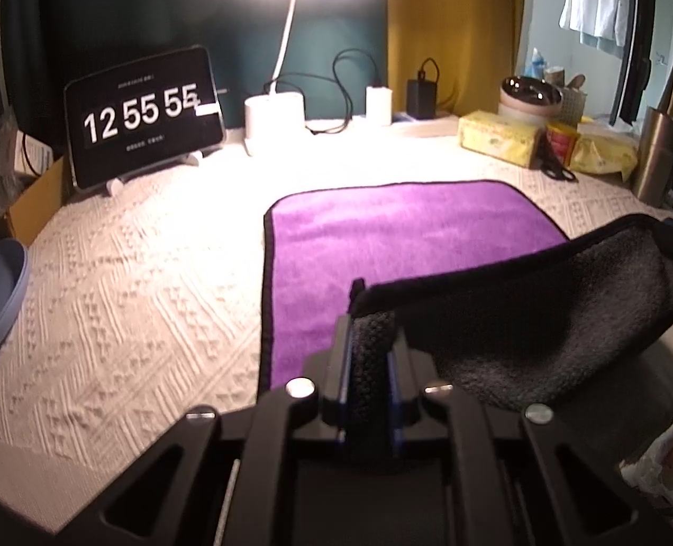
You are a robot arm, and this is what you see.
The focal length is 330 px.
the surface at x=125, y=117 depth value (inches) = 14.4
the surface at x=614, y=169 depth value (inches) = 13.6
the surface at x=612, y=319 depth value (inches) = 5.3
the surface at x=255, y=210 depth value (inches) = 13.1
the surface at x=162, y=26 depth value (inches) = 13.8
the surface at x=294, y=238 depth value (inches) = 11.3
the surface at x=602, y=217 camera depth (inches) = 12.1
